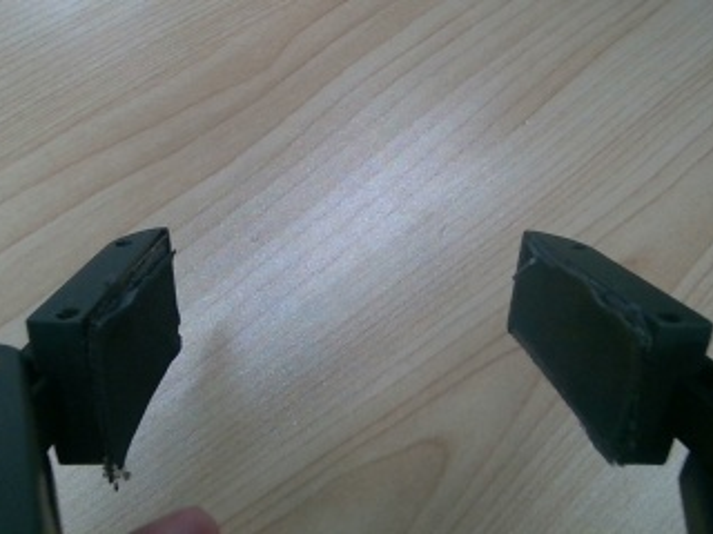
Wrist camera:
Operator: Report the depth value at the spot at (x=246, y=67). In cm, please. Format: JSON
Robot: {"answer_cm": 16.0}
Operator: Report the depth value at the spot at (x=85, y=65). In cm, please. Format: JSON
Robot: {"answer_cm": 15.4}
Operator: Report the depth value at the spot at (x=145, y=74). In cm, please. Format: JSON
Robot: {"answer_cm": 15.5}
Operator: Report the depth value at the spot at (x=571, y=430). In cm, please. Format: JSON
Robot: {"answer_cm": 13.4}
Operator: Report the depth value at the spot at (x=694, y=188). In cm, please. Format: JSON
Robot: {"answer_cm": 16.3}
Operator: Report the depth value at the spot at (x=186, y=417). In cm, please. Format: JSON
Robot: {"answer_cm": 12.3}
